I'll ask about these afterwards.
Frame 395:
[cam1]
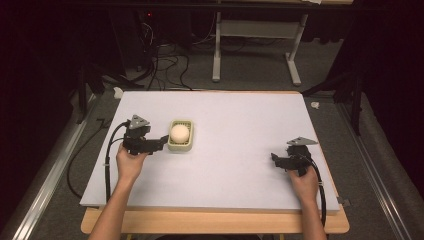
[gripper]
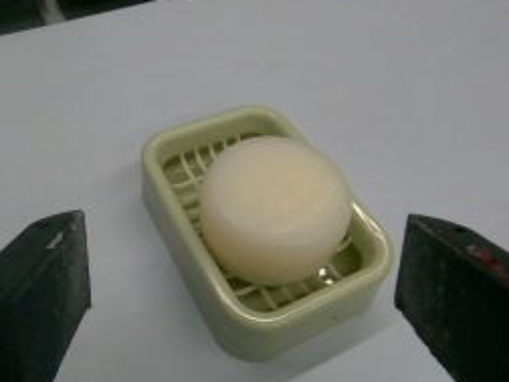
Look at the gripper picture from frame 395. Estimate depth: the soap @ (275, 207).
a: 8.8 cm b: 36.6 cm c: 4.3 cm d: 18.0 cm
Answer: d
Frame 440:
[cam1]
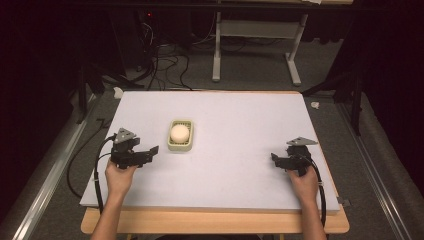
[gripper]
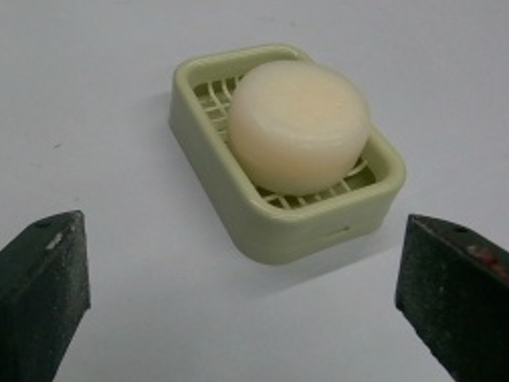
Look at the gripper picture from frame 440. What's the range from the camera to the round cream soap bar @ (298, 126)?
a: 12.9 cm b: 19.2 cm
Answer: b
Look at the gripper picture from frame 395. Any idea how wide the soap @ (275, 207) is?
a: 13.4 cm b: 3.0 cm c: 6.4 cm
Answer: c
